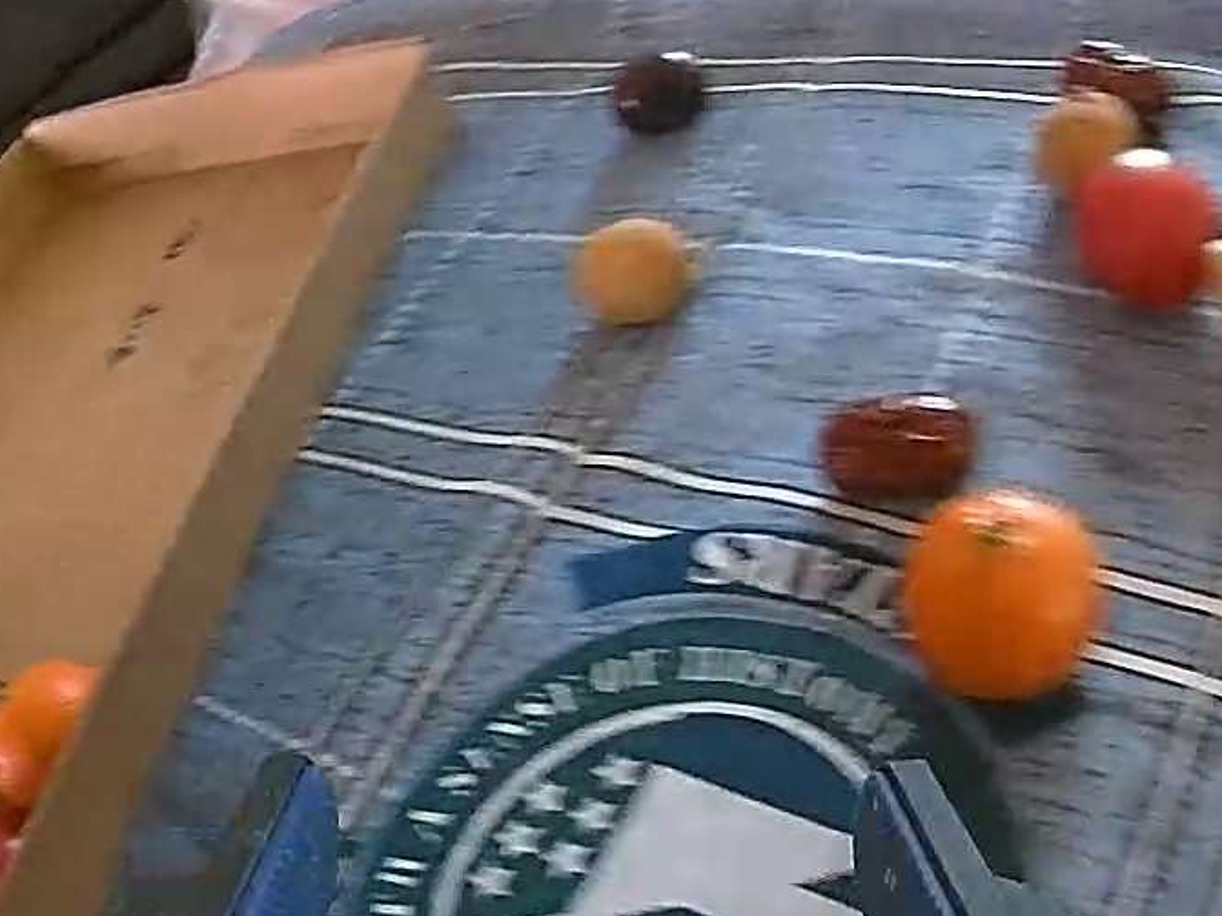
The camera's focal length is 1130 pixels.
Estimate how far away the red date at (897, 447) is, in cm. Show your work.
True size: about 3.0 cm
Endpoints: (820, 447), (975, 447)
Size in the image = 975 - 820 = 155 px
Distance from the camera = focal length * true size / size in the image = 1130 * 3.0 / 155 = 21.9 cm
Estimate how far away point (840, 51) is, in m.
0.312
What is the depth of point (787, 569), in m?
0.210
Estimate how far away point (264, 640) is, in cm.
25.3
